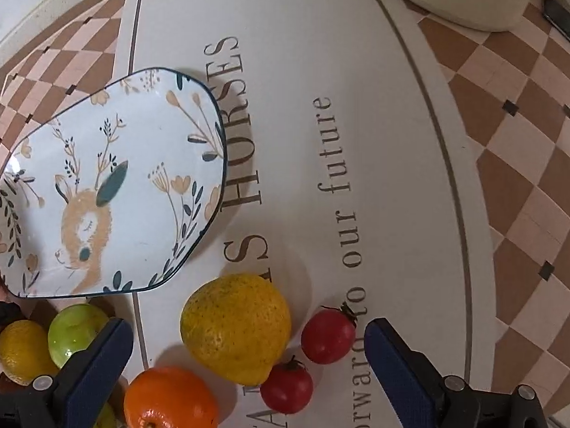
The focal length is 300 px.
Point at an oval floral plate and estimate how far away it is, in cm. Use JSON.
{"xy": [107, 198], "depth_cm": 20.8}
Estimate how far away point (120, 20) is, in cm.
23.9
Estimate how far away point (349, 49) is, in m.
0.173
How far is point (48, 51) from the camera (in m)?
0.277
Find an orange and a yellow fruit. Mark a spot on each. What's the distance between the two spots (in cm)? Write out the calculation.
Orange: pixel (171, 407), depth ~ 14.7 cm
Yellow fruit: pixel (234, 321), depth ~ 13.1 cm
Difference across the image ~ 7.2 cm
Depth difference = 14.7 - 13.1 = 1.6 cm
Total distance = sqrt(difference across the image**2 + depth difference**2) = sqrt(7.2**2 + 1.6**2) = 7.4 cm
